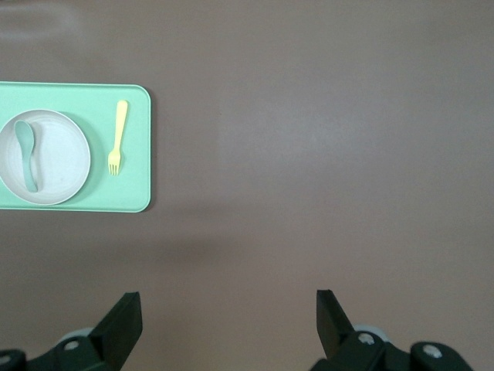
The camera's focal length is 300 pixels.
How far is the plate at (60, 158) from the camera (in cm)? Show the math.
True span: about 20.0 cm
Edges: (45, 110), (45, 205)
Apparent span = 205 - 110 = 95 px
Depth = focal length * true span / apparent span = 300 * 20.0 / 95 = 63.2 cm
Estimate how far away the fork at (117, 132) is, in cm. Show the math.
True span: about 15.7 cm
Edges: (112, 175), (122, 100)
Apparent span = sqrt((122 - 112)^2 + (175 - 100)^2) = 76 px
Depth = focal length * true span / apparent span = 300 * 15.7 / 76 = 62.0 cm
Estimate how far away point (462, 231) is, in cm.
63.6
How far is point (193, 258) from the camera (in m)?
0.65
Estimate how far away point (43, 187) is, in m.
0.64
